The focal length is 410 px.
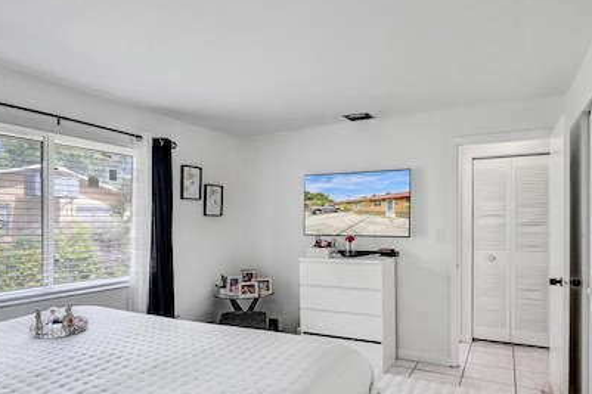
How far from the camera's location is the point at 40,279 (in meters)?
2.85

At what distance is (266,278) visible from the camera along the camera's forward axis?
15.3ft

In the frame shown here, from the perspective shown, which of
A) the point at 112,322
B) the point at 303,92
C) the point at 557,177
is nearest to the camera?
the point at 112,322

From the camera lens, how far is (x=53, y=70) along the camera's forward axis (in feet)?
8.96

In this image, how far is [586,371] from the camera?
100 inches

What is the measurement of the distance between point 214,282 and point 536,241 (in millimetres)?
3443

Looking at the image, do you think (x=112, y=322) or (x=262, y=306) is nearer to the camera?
(x=112, y=322)

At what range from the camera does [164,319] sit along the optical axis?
227 cm

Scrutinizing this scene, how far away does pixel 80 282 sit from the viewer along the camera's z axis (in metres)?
3.12

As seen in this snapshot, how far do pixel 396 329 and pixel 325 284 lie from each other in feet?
2.79

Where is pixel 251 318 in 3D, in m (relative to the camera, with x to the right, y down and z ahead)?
(-0.45, 1.23, 4.02)

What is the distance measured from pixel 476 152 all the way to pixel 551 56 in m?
2.05

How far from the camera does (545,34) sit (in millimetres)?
2320

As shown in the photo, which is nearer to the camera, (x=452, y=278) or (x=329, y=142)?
(x=452, y=278)

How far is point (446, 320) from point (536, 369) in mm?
888

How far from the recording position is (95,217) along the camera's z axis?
3.26 m

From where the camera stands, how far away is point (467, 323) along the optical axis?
181 inches

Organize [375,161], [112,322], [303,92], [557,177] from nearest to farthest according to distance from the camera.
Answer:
[112,322] → [557,177] → [303,92] → [375,161]

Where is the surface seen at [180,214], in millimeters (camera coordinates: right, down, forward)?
(-1152, 187, 4028)

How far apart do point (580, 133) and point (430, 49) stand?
1.12 m

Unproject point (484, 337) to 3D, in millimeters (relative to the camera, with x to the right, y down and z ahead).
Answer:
(2103, 1577, 4510)

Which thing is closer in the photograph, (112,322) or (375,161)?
(112,322)

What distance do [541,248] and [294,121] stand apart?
2.88 m
